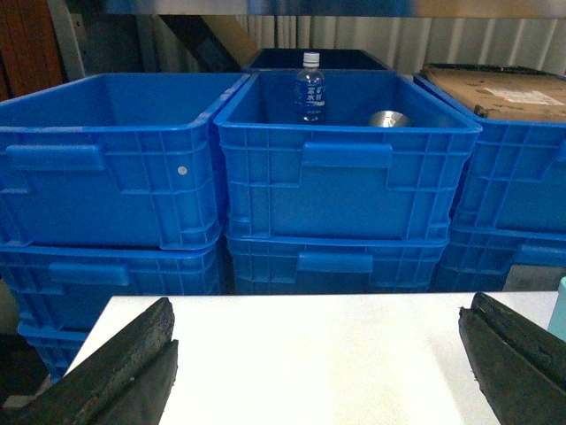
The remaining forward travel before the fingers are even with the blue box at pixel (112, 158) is 31.0 cm.
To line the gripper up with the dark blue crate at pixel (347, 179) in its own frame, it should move 6.5 cm to the right and 11.2 cm down.
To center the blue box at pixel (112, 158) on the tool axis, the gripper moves 20.6 cm to the left and 7.5 cm down.
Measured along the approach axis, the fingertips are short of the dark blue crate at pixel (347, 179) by 33.6 cm.
